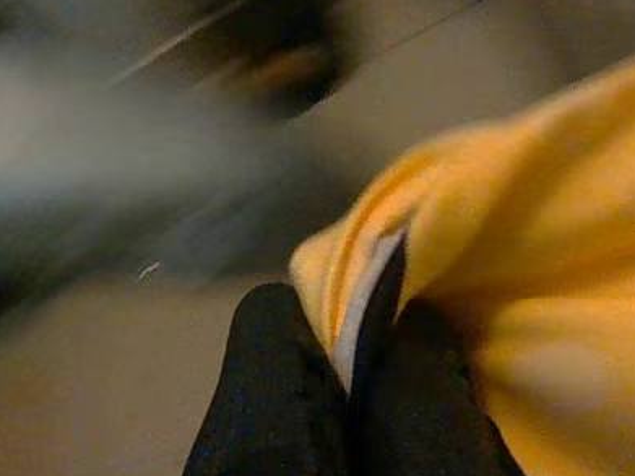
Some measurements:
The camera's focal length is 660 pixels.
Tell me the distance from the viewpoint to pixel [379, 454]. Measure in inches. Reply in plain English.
The camera is separated from pixel [379, 454] by 2.5 inches.
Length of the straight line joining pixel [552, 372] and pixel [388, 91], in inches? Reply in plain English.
distance from pixel [552, 372] to pixel [388, 91] is roughly 33.5 inches
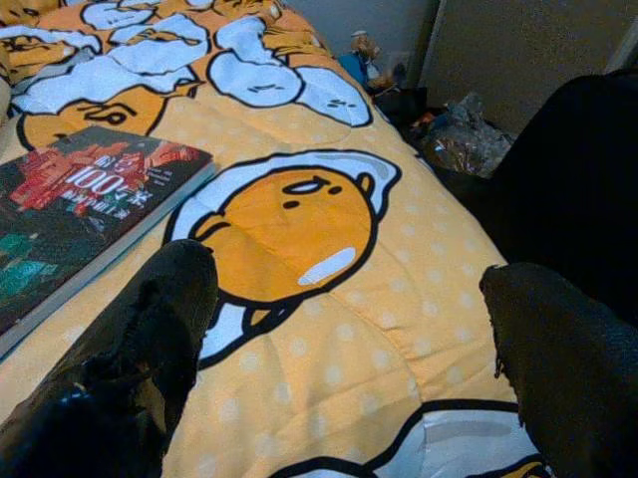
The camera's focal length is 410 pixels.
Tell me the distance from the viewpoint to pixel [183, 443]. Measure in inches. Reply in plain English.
The camera is separated from pixel [183, 443] by 7.9 inches.
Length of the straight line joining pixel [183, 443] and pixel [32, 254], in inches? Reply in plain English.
distance from pixel [183, 443] to pixel [32, 254] is roughly 5.9 inches
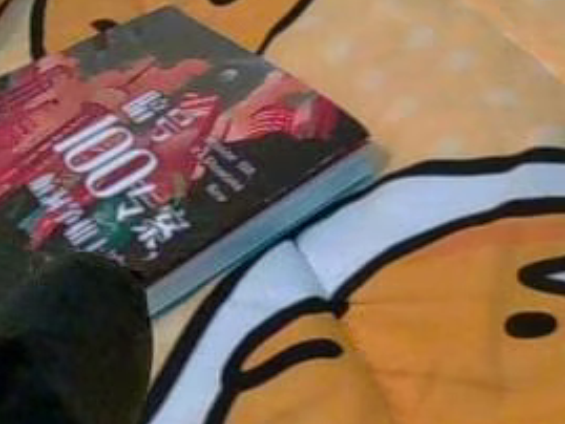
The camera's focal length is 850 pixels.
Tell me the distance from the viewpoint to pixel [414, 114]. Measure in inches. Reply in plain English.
The camera is separated from pixel [414, 114] by 10.9 inches.
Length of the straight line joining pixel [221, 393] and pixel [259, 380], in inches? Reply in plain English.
distance from pixel [221, 393] to pixel [259, 380] is roughly 0.4 inches
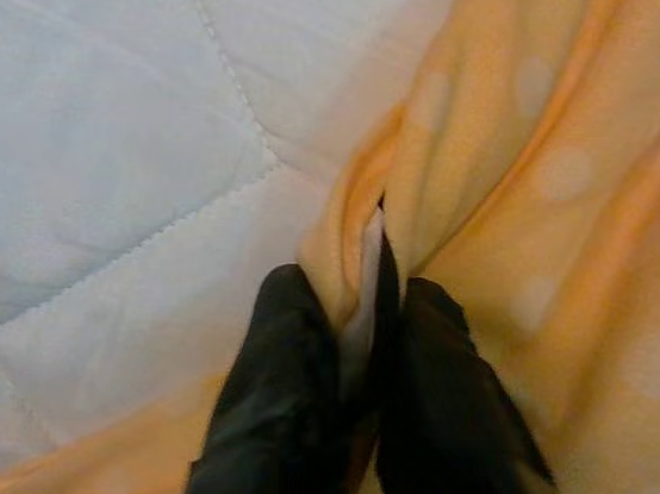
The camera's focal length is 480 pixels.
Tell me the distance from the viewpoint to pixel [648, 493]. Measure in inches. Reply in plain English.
The camera is separated from pixel [648, 493] by 2.9 inches.
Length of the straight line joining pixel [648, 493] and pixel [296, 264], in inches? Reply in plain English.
distance from pixel [648, 493] to pixel [296, 264] is roughly 2.5 inches
